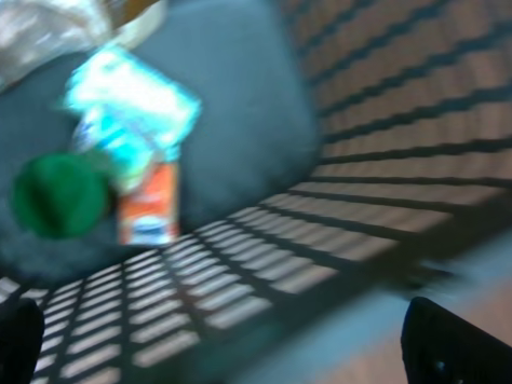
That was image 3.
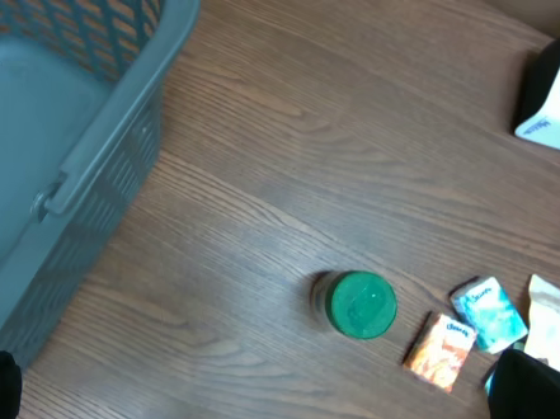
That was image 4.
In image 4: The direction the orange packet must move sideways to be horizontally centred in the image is left.
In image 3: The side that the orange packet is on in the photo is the left.
